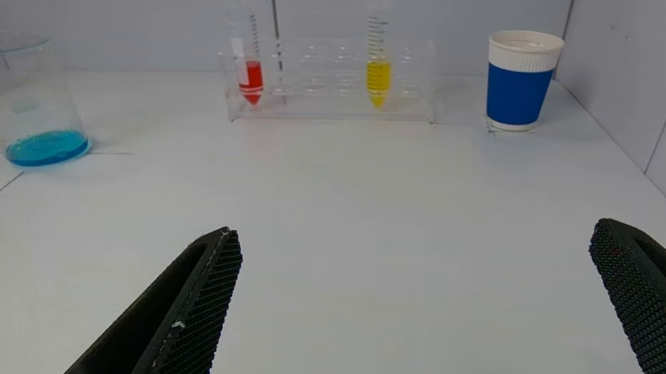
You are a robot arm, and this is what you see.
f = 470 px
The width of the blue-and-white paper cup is 63 mm.
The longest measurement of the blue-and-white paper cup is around 111 mm.
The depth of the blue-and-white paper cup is 461 mm.
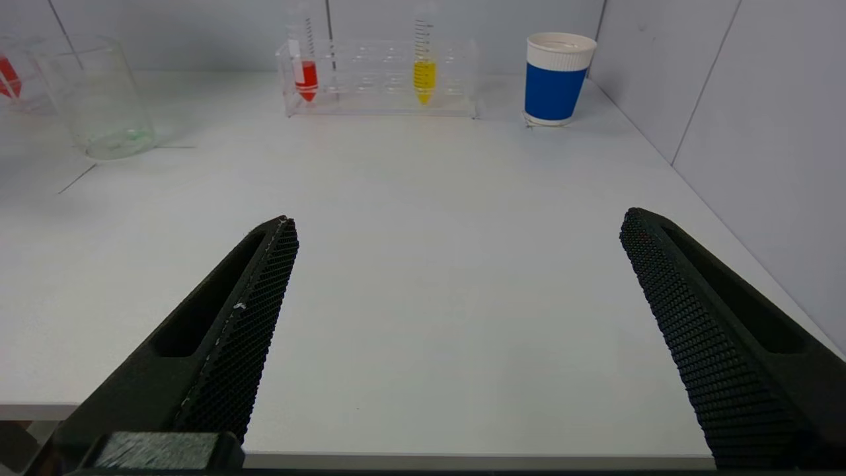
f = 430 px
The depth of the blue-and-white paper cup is 461 mm.
